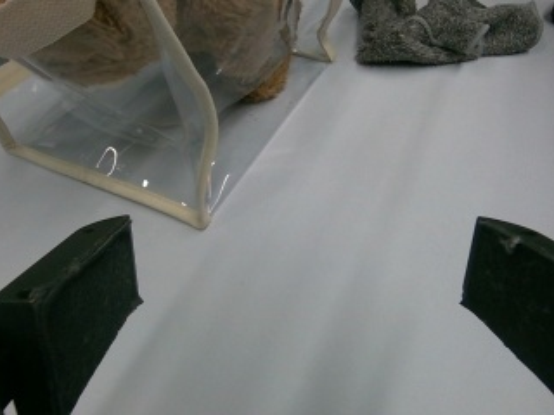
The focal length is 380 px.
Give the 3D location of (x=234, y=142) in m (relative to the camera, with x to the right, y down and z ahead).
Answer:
(-0.037, -0.056, 0.323)

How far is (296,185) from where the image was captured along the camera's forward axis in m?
0.291

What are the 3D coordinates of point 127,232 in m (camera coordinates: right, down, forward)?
(-0.036, 0.006, 0.088)

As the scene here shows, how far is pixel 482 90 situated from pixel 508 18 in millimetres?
94

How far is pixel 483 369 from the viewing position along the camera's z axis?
0.675 ft

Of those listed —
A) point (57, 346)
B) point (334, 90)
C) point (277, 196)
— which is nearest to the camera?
point (57, 346)

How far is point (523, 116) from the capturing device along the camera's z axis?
1.100ft

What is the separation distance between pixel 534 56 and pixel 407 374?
0.371 meters

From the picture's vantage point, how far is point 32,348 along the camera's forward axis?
0.200ft

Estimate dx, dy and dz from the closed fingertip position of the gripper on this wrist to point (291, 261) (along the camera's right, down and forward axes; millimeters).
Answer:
(3, 29, 136)

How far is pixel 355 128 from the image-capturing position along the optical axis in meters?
0.330

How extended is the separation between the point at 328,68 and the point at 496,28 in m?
0.177

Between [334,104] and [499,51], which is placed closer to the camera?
[334,104]

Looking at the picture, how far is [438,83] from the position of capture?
36.9cm

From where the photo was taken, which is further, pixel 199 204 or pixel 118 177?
pixel 118 177

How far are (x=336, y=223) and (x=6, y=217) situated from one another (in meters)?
0.248

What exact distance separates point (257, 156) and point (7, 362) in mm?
261

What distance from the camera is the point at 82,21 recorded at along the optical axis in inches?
6.83

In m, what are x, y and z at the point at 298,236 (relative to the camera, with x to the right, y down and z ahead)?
(0.015, 0.020, 0.262)

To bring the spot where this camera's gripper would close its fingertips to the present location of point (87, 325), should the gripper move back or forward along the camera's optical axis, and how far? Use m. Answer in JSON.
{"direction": "back", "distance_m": 0.041}

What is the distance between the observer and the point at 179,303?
0.232m

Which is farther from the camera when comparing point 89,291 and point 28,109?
point 28,109

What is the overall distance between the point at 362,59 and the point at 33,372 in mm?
398

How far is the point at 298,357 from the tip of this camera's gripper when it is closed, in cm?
12.4

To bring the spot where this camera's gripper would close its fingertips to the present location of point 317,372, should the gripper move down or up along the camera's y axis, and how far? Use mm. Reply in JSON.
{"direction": "down", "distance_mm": 83}

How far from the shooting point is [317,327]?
221mm

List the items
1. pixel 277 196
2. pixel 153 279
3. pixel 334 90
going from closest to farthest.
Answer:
pixel 153 279 → pixel 277 196 → pixel 334 90
